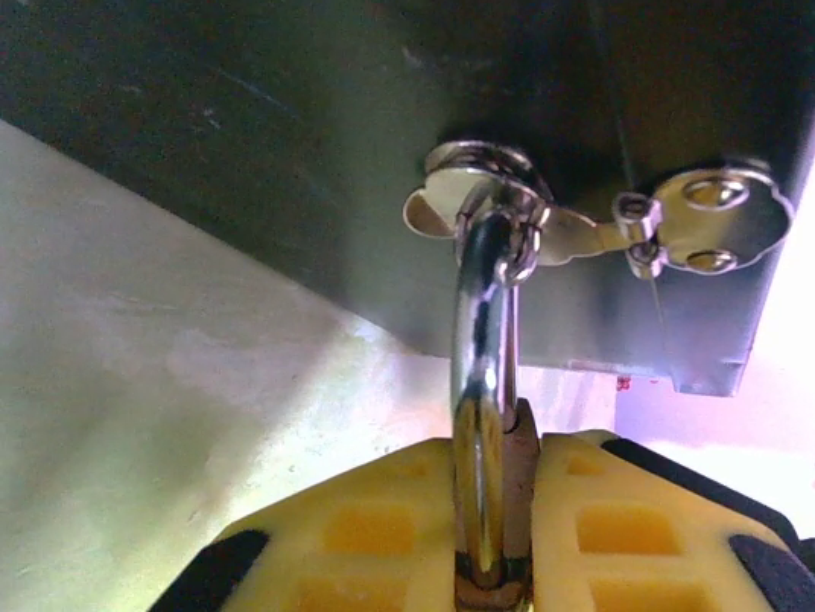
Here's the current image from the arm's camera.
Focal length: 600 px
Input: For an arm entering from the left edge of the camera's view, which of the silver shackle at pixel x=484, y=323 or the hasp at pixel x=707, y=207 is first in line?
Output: the silver shackle
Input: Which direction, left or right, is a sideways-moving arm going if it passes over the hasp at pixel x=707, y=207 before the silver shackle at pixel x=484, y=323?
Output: left
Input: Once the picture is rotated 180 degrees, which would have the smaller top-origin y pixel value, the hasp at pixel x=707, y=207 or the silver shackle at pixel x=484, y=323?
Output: the silver shackle
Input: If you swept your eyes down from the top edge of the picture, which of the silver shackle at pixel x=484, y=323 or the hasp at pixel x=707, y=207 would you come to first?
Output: the hasp
